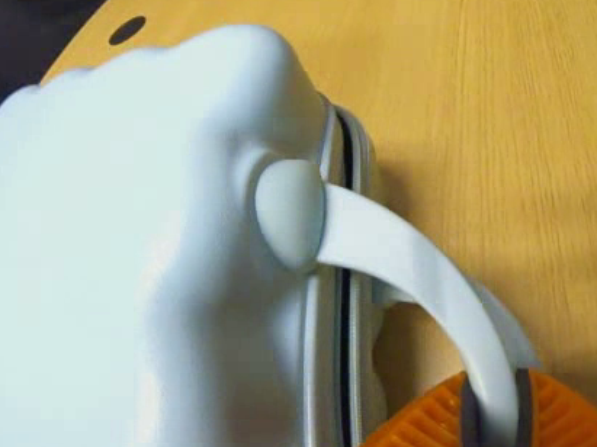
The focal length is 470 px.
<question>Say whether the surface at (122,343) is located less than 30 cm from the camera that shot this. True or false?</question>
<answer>True.</answer>
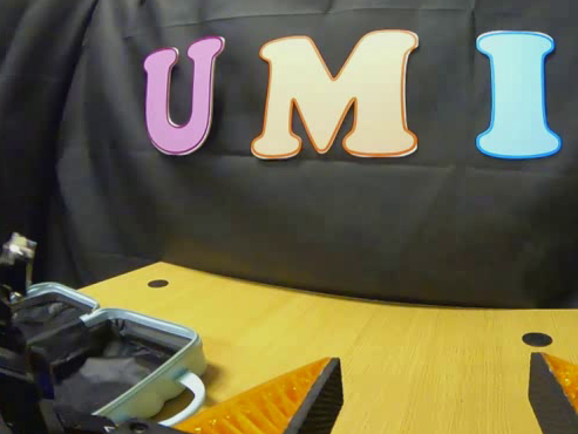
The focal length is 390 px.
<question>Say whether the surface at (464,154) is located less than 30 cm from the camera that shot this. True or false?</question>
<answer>False.</answer>
